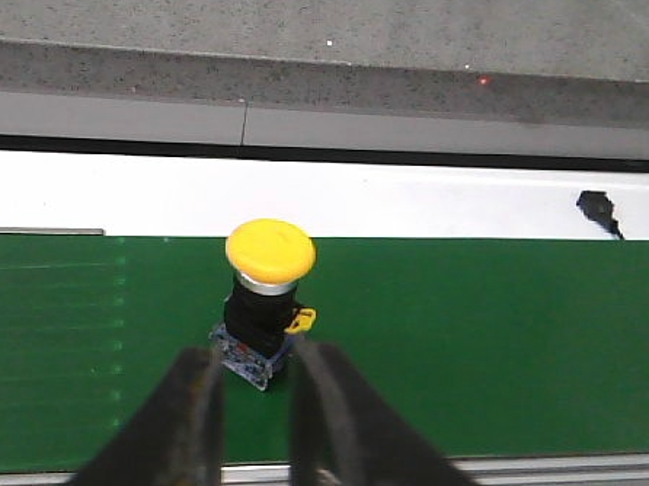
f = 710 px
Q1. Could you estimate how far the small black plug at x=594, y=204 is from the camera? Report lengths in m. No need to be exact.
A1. 0.59 m

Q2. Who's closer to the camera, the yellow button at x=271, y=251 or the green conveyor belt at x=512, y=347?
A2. The yellow button

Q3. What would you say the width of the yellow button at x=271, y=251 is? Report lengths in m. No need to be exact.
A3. 0.04 m

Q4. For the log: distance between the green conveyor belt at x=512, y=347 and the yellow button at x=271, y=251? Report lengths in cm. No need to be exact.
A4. 16 cm

